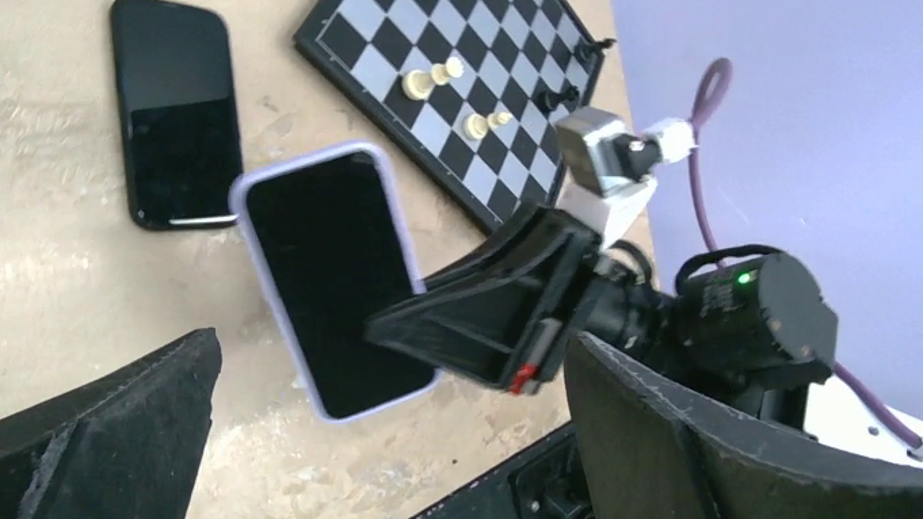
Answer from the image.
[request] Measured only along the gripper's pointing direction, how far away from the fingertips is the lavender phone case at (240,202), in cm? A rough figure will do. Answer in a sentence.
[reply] The forward distance from the fingertips along the tool axis to the lavender phone case at (240,202) is 11cm.
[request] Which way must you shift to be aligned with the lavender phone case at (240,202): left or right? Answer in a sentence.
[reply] The lateral correction needed for the lavender phone case at (240,202) is to the left.
